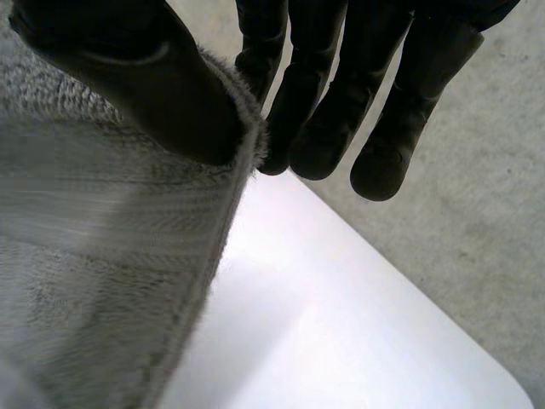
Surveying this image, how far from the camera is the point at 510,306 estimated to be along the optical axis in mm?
589

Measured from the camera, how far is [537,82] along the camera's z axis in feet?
1.697

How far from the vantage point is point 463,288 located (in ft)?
2.035

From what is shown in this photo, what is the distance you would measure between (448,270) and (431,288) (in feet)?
0.161

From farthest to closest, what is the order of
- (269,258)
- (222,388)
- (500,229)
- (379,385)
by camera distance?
(500,229) → (269,258) → (379,385) → (222,388)

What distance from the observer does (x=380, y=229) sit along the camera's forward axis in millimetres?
676

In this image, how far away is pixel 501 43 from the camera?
0.530m

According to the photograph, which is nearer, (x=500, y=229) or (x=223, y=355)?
(x=223, y=355)

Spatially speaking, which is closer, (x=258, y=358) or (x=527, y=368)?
(x=258, y=358)

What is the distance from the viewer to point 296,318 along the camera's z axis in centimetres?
41.0

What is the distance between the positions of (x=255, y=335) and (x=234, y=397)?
0.072m

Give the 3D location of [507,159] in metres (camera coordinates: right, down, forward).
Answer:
(0.397, -0.070, 0.554)

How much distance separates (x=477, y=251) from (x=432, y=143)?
21.1 centimetres

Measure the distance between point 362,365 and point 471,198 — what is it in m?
0.374

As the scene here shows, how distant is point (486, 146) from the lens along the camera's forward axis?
56.4 centimetres

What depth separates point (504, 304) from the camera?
0.593 meters

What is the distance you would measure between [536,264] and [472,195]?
0.152 meters

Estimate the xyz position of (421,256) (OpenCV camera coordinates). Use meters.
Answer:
(0.293, 0.105, 0.647)

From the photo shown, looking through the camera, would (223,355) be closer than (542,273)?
Yes

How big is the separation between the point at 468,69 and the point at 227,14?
0.514 meters

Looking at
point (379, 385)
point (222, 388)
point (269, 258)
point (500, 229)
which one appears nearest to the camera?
point (222, 388)

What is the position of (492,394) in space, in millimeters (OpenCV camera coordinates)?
(338, 292, 504)

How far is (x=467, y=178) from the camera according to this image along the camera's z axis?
0.587 metres
